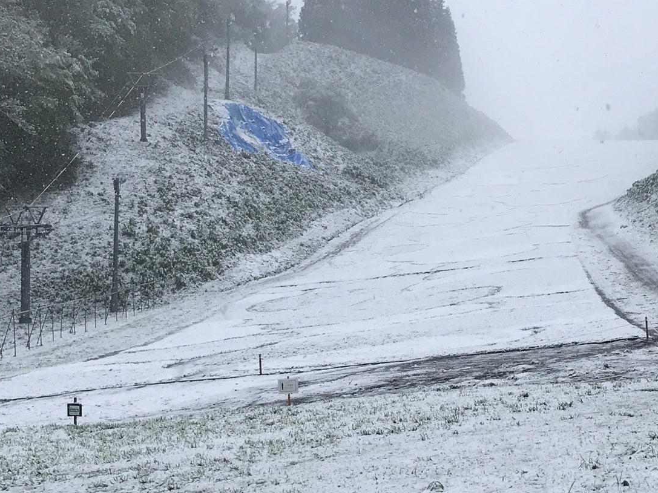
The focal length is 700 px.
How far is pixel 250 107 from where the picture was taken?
6766 centimetres

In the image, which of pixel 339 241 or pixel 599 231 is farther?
pixel 339 241

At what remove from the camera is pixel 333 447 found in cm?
1122

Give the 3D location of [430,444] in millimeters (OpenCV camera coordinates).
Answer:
(1571, 3086, 10665)

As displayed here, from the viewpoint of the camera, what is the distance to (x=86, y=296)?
39.8 metres

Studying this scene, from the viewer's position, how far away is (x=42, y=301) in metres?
38.9

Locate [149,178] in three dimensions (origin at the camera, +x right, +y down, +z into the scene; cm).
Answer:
(-1190, -449, 4933)

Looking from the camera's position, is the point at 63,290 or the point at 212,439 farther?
the point at 63,290

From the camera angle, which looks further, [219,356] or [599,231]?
[599,231]

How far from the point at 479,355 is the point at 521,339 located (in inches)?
89.3

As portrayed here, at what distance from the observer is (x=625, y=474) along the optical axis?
7.78 m

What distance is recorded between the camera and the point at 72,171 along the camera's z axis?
160 ft

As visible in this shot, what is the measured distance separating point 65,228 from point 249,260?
1083 cm

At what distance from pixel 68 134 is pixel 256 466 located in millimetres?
43098

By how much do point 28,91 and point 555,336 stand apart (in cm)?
3790

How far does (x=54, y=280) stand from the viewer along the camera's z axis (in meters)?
40.2

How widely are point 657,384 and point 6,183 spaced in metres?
42.7

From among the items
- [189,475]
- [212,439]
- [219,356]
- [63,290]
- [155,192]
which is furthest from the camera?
[155,192]

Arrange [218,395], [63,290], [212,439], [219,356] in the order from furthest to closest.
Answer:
[63,290], [219,356], [218,395], [212,439]

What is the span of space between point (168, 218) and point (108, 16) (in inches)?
888

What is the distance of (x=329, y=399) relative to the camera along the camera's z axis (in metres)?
16.9

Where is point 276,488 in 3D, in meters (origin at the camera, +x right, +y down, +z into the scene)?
(-0.67, 3.15, 9.08)

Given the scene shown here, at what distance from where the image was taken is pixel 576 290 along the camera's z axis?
95.6ft
